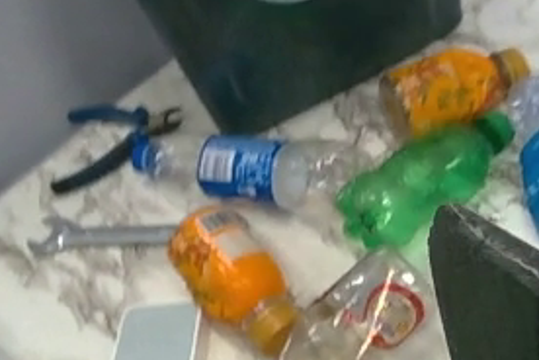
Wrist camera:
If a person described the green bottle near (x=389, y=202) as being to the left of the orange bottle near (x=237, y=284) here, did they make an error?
yes
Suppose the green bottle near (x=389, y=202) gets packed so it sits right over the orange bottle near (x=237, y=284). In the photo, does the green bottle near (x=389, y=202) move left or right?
left
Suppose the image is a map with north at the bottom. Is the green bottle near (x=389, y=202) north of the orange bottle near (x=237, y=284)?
no
